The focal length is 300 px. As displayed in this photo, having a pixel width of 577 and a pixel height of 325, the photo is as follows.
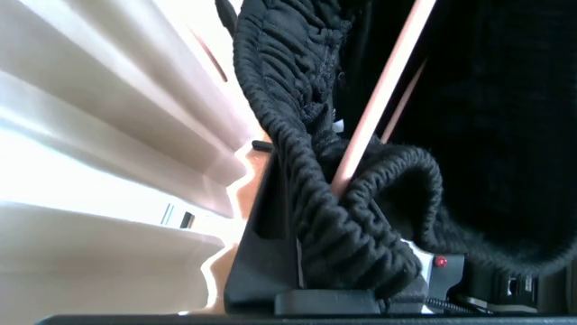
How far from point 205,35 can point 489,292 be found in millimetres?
1042

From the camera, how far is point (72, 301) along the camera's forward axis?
59.9 centimetres

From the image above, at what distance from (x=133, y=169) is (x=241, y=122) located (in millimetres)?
521

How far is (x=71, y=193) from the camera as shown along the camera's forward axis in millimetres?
533

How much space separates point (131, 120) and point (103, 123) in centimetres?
6.4

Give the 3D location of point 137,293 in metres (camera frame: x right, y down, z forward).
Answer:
(-0.400, 0.353, 0.795)

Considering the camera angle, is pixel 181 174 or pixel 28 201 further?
pixel 181 174

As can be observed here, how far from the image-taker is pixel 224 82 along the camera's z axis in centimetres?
91.4

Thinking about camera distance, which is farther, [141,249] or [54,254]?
[141,249]

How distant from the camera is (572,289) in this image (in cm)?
31.5

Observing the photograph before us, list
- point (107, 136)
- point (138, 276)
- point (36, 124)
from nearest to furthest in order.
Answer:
point (36, 124)
point (107, 136)
point (138, 276)

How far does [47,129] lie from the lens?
1.488ft

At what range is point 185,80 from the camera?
760mm

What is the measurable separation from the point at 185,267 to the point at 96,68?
2.437 feet

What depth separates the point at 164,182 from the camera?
0.758 m

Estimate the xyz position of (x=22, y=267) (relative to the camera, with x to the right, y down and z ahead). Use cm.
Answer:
(-43.6, 17.2, 48.7)

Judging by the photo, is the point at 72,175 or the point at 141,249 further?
the point at 141,249

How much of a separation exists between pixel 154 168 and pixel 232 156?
0.446 meters

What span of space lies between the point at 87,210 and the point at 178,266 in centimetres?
48.4

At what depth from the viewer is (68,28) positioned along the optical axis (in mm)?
457

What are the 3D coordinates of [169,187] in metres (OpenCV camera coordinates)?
(-0.305, 0.061, 0.775)

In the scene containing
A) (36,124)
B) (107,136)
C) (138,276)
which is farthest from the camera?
(138,276)

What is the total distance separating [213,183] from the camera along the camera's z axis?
42.83 inches
